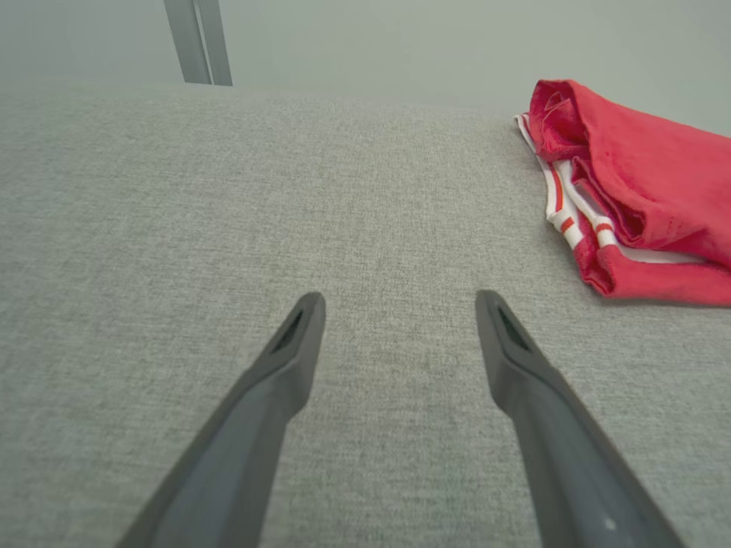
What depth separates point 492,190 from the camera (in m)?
0.21

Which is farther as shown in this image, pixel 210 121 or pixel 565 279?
pixel 210 121

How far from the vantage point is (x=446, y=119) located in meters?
0.29

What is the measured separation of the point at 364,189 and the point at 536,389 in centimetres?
14.3

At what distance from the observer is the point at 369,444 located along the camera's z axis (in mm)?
108

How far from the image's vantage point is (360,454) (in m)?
0.11

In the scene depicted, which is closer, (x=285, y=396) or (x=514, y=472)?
(x=285, y=396)

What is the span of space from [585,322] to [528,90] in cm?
56.9

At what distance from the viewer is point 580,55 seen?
1.803 ft

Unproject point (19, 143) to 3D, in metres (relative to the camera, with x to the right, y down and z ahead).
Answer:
(-0.189, -0.072, 0.208)

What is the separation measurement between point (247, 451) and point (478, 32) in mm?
636

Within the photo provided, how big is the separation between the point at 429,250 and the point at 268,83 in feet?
1.82

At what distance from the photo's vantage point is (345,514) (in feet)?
0.32

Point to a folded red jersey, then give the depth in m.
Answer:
[697, 206], 0.159 m

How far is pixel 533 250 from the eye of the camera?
6.79 inches

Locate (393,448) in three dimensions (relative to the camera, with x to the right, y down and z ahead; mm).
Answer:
(8, 50, 108)

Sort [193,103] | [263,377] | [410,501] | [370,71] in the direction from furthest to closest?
1. [370,71]
2. [193,103]
3. [410,501]
4. [263,377]

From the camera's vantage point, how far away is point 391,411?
0.12 meters
